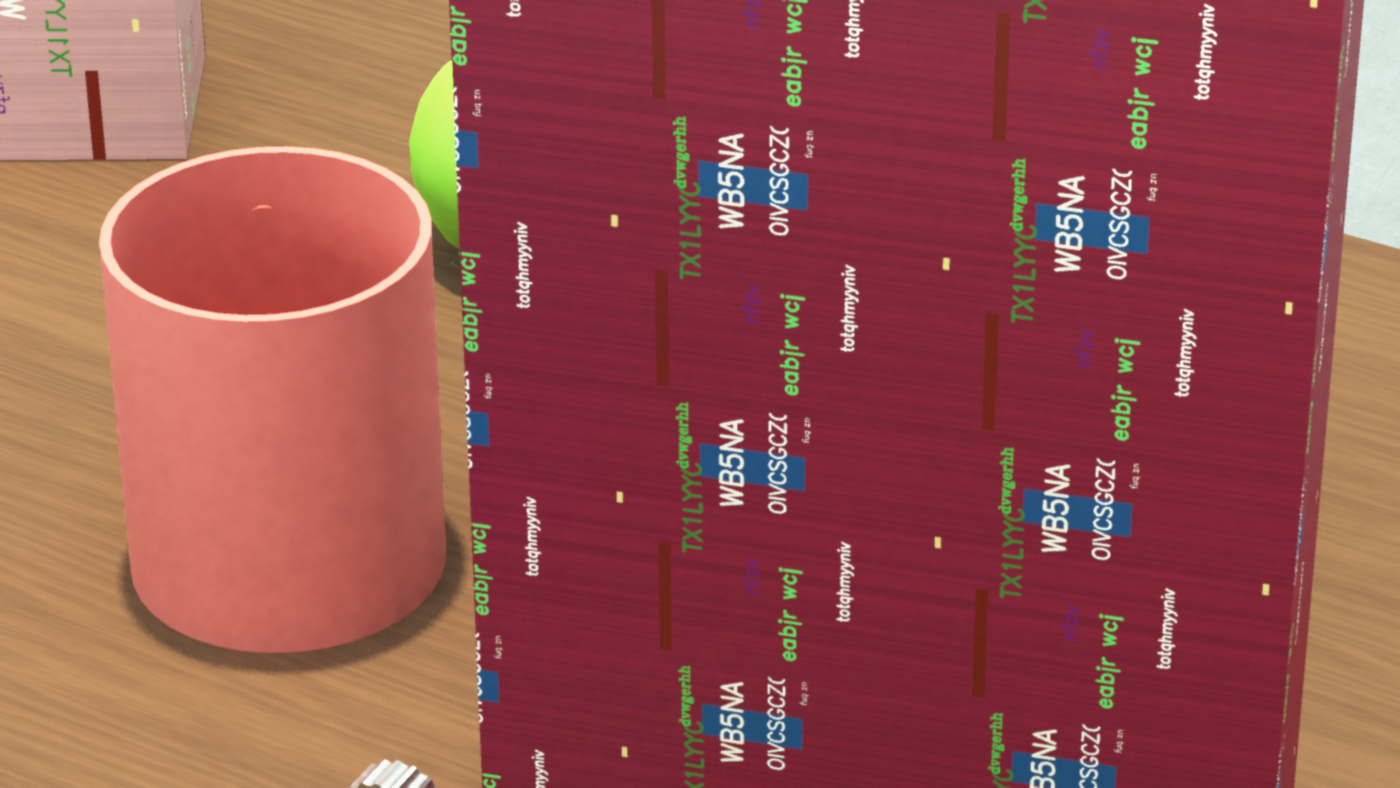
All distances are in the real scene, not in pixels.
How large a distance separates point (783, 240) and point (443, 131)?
14.52 inches

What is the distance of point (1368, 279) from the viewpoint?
1.415 m

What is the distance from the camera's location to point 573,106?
3.367 ft

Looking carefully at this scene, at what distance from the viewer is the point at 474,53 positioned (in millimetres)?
1025

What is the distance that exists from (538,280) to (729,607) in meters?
0.100

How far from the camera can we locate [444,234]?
1.406 metres

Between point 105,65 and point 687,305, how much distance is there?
0.462 m

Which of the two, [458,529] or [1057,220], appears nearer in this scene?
[1057,220]

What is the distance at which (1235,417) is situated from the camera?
102.8 centimetres

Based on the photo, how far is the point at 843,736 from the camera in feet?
3.638

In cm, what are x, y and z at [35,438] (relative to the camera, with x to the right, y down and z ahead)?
(-20.2, 1.4, 134.4)

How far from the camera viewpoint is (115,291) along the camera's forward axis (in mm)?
1214

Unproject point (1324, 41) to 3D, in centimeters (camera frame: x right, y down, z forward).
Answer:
(13.7, -7.7, 96.8)

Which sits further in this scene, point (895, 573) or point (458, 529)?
point (458, 529)

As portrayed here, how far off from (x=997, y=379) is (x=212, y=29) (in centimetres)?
58.3

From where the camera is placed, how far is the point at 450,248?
143.3cm

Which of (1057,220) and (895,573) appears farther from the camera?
(895,573)
